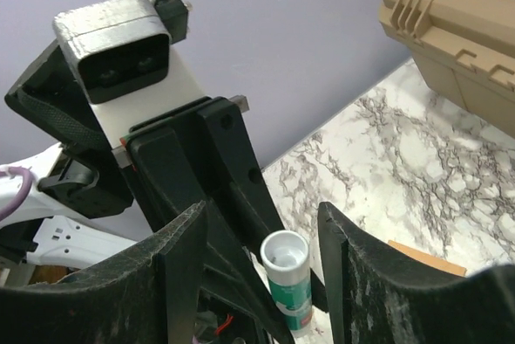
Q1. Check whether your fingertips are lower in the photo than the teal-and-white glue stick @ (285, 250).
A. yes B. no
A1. B. no

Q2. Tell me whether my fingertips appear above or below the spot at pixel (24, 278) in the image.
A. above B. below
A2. A. above

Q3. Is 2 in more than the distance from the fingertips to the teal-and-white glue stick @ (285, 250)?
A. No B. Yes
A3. B. Yes

